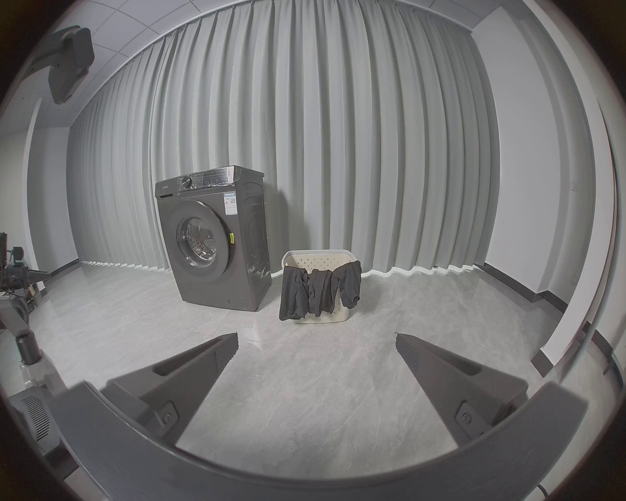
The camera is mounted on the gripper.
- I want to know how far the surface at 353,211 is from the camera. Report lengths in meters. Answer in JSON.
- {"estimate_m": 1.34}
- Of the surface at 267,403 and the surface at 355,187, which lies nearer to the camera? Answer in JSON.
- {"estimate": "surface at 267,403"}
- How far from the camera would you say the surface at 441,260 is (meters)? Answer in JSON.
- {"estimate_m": 1.40}
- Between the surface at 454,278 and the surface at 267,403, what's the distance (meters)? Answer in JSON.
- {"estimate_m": 1.73}
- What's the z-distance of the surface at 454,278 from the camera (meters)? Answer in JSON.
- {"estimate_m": 1.30}
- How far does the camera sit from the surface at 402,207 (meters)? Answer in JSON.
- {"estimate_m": 1.31}
